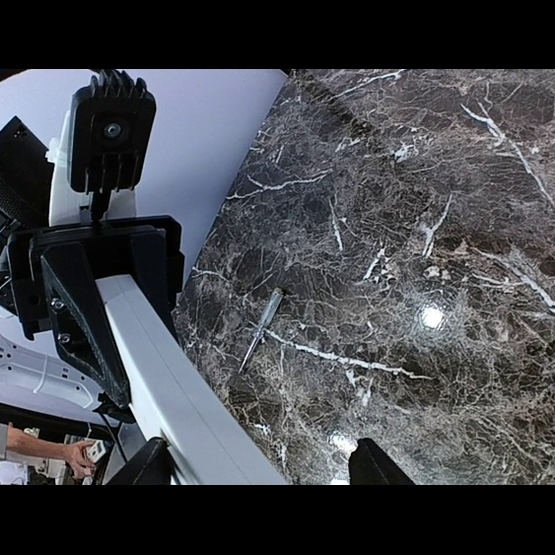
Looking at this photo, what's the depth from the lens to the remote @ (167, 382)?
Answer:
It's roughly 9.6 cm from the lens.
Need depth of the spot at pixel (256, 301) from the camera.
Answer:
It's roughly 48.5 cm from the lens.
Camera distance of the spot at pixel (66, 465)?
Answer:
98.6 cm or so.
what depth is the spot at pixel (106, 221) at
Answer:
Estimated at 16.7 cm.
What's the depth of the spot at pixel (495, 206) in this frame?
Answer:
26.4 cm from the camera.
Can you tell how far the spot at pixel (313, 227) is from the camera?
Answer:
Somewhere near 44.6 cm.
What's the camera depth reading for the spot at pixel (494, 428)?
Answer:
The spot at pixel (494, 428) sits about 20.6 cm away.
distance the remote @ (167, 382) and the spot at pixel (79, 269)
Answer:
Around 7.3 cm.
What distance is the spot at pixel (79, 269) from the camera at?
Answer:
The depth is 13.1 cm.
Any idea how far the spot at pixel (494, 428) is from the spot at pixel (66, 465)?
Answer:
They're about 139.5 cm apart.
